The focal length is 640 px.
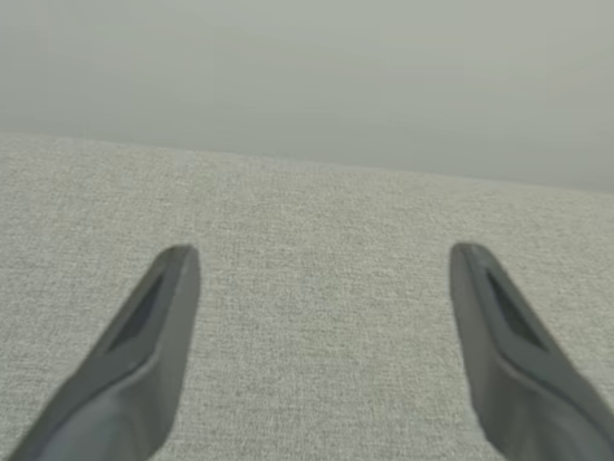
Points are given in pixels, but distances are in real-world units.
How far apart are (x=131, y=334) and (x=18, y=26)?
2.051 feet

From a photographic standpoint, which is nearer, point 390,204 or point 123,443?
point 123,443

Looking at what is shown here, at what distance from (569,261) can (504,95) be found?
0.35 meters

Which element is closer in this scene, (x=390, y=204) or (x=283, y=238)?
(x=283, y=238)

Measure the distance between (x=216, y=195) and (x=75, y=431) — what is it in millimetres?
306

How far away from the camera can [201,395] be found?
243 millimetres

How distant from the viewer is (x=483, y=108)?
67.1cm

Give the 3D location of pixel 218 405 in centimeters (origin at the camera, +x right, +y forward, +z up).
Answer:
(-3.4, 24.0, -6.6)

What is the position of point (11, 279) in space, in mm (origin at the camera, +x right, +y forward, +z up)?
(-134, 283, -22)

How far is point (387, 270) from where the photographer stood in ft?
1.07

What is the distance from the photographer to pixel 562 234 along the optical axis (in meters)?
0.39

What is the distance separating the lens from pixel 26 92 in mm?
653

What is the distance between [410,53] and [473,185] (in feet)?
0.79

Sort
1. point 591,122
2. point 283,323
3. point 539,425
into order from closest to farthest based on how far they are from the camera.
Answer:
point 539,425, point 283,323, point 591,122

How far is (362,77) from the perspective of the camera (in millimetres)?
648

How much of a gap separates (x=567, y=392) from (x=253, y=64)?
0.60 meters

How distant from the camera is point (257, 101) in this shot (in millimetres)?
663

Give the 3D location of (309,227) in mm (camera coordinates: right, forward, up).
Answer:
(1, 353, 2)

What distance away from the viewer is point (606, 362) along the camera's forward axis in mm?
289

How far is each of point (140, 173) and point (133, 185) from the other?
1.7 cm

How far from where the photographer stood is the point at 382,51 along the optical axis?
2.081 ft

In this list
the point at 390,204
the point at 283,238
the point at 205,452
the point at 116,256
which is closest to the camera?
the point at 205,452

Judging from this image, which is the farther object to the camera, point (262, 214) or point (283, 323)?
point (262, 214)
